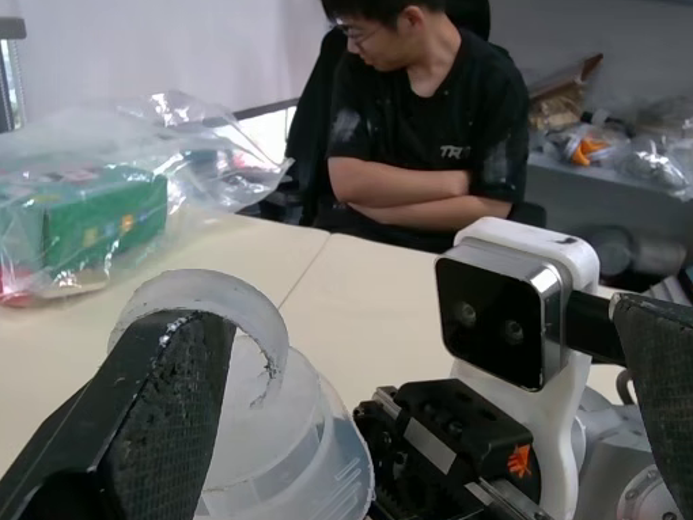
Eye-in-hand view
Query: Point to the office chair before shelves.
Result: 311,126
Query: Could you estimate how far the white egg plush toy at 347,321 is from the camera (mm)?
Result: No white egg plush toy in view, so I can't say.
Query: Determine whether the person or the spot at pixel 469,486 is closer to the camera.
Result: the spot at pixel 469,486
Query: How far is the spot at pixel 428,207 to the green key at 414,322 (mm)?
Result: I don't see a green key.
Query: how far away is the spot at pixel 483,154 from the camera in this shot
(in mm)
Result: about 991 millimeters
